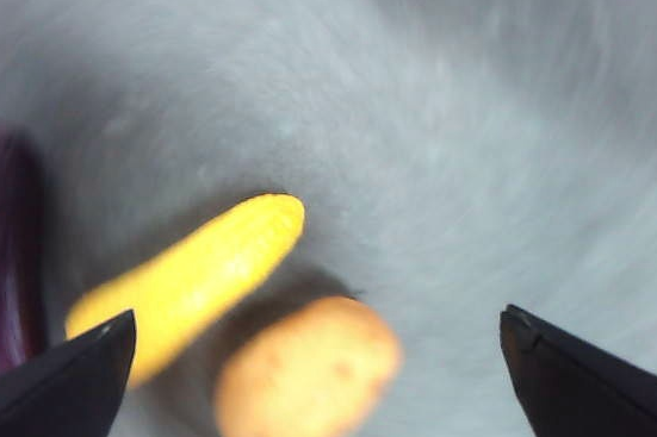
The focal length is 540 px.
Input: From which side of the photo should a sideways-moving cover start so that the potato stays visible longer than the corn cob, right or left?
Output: Left.
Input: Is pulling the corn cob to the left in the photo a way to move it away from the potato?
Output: Yes.
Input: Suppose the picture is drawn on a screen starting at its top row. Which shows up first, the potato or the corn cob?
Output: The corn cob.
